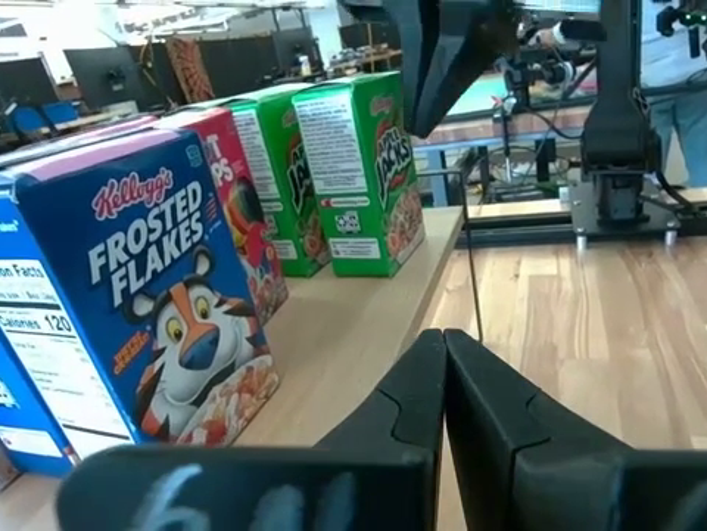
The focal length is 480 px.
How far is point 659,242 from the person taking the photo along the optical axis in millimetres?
574

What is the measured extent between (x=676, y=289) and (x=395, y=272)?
0.354 meters

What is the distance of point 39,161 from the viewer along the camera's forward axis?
0.155 meters

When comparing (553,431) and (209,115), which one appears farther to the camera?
(209,115)

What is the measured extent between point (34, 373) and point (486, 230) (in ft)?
2.001

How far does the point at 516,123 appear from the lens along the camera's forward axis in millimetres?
1598

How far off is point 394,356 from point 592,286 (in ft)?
1.242

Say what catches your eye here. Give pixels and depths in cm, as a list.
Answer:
- cereal boxes (150,280): 16.9 cm

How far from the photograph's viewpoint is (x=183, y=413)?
0.597ft

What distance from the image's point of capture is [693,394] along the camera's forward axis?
34.4 centimetres

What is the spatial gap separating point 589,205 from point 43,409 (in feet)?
2.242

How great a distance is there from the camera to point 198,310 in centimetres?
18.7

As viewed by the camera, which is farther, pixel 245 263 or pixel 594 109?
pixel 594 109

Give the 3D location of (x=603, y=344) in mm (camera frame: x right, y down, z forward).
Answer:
(235, 74, 425)

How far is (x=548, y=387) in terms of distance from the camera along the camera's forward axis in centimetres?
39.3

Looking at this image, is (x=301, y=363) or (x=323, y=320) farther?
(x=323, y=320)

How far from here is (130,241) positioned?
0.162 m

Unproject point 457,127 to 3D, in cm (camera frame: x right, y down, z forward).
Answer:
(37.4, -49.3, 168.1)
